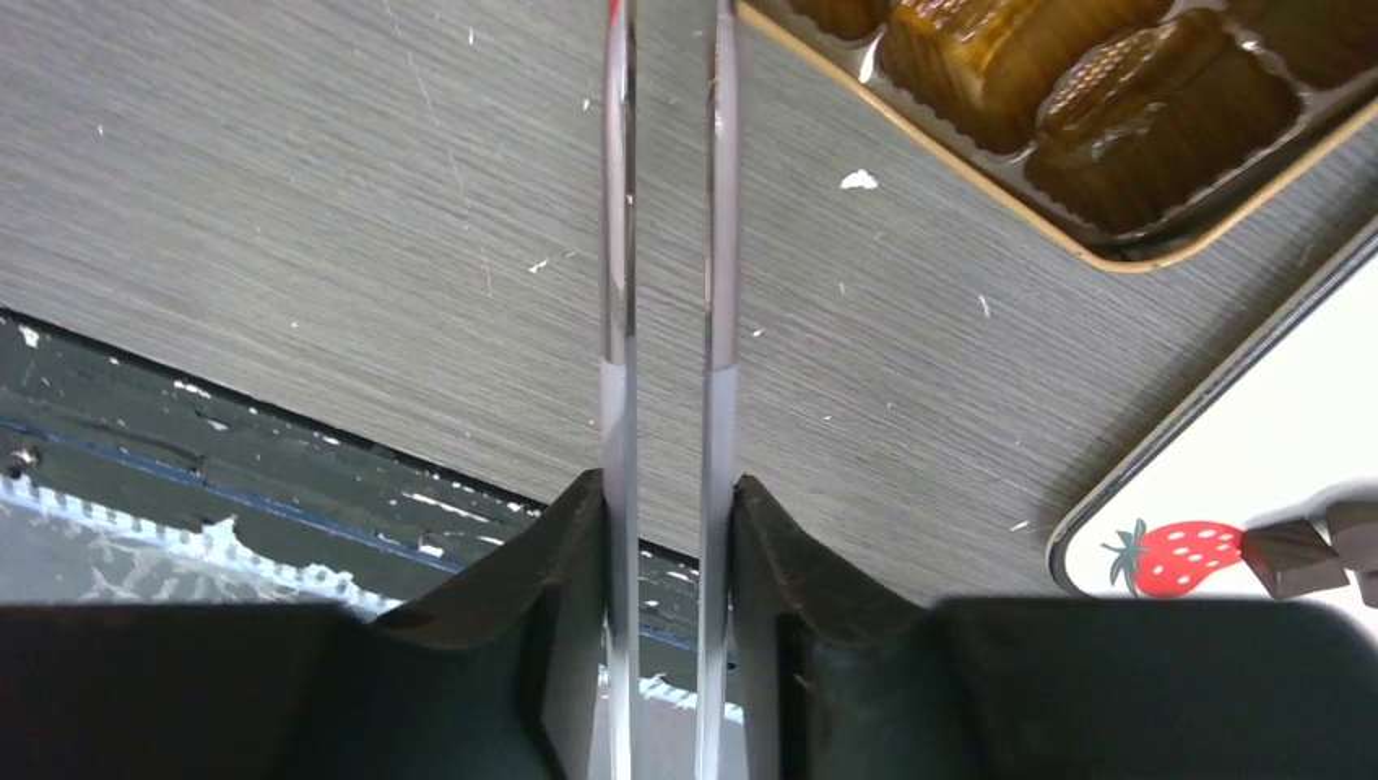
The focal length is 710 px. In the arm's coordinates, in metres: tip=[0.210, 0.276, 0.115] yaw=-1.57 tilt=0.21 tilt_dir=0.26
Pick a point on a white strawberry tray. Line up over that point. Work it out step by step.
White strawberry tray: pixel (1260, 450)
Where the gripper would land: (687, 258)
Gap right in the picture: about 0.221 m
Gap up in the picture: about -0.076 m
Picture right, in the arm's axes = (cos(yaw), sin(yaw)) = (cos(-1.57), sin(-1.57)) = (0.001, -1.000)
Picture up, in the arm's axes = (-sin(yaw), cos(yaw)) = (1.000, 0.001)
Move = gap right * picture right + gap up * picture up = 0.221 * (0.001, -1.000) + (-0.076) * (1.000, 0.001) = (-0.076, -0.221) m
New position = tip + move = (0.210, 0.276) + (-0.076, -0.221) = (0.134, 0.055) m
Distance to move = sqrt((-0.076)^2 + (-0.221)^2) = 0.234 m
Lined up to begin with (within 0.02 m)? 0.234 >= 0.02, so no
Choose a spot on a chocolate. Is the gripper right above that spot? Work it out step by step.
Chocolate: pixel (1289, 556)
Where the gripper would land: (687, 258)
Gap right in the picture: about 0.246 m
Gap up in the picture: about -0.119 m
Picture right, in the arm's axes = (cos(yaw), sin(yaw)) = (cos(-1.57), sin(-1.57)) = (0.001, -1.000)
Picture up, in the arm's axes = (-sin(yaw), cos(yaw)) = (1.000, 0.001)
Move = gap right * picture right + gap up * picture up = 0.246 * (0.001, -1.000) + (-0.119) * (1.000, 0.001) = (-0.119, -0.246) m
New position = tip + move = (0.210, 0.276) + (-0.119, -0.246) = (0.091, 0.030) m
Distance to move = sqrt((-0.119)^2 + (-0.246)^2) = 0.273 m
Lined up (within 0.02 m)? 0.273 >= 0.02, so no
